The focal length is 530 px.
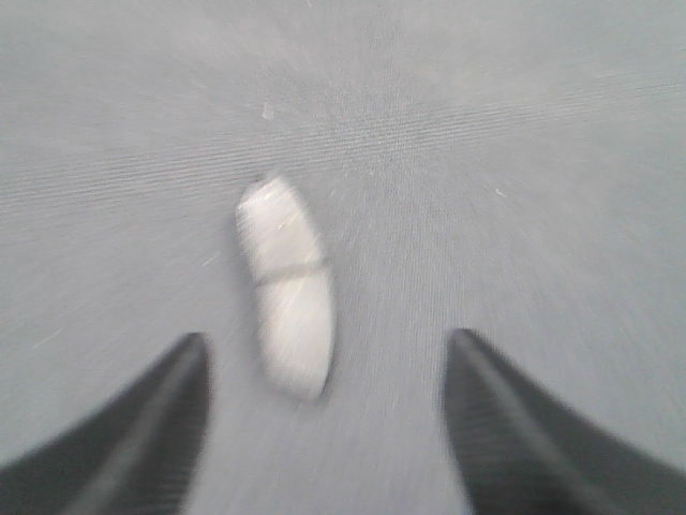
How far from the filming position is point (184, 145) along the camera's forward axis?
0.920 feet

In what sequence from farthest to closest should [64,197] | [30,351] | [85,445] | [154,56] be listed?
[154,56] → [64,197] → [30,351] → [85,445]

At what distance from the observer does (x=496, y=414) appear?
91 millimetres

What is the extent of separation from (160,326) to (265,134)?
11.4cm

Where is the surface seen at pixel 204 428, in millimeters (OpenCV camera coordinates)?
(-26, 41, 112)

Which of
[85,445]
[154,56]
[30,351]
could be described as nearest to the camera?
[85,445]

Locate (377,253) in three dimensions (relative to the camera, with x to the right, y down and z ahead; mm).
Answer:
(25, 10, 276)

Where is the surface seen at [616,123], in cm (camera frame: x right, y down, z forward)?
(17.0, -6.5, 31.6)

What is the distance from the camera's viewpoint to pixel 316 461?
9.68 inches

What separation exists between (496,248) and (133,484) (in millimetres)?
243

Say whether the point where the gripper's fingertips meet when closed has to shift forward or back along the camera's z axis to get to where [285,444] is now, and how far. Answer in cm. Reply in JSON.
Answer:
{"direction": "forward", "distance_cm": 12.6}

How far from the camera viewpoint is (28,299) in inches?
9.83

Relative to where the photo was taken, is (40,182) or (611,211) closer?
(40,182)

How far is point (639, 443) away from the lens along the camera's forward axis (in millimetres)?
265

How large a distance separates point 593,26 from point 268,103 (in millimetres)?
212

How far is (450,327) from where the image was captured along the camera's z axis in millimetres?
270

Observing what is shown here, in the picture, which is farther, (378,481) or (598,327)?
(598,327)

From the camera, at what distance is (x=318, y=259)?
259 mm

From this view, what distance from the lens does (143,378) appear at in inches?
3.61

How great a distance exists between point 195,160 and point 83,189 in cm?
5.7

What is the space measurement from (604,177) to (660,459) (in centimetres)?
15.1

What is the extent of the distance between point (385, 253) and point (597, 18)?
0.692 ft

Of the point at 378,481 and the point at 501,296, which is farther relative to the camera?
the point at 501,296

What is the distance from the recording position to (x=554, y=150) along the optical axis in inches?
12.04

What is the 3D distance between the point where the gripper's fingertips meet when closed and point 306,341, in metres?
0.129

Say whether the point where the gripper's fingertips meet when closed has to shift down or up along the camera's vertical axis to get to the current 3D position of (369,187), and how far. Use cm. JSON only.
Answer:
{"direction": "up", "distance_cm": 5.5}

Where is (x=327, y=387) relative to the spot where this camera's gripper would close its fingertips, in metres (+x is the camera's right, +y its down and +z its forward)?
(-0.001, 0.044, 0.135)
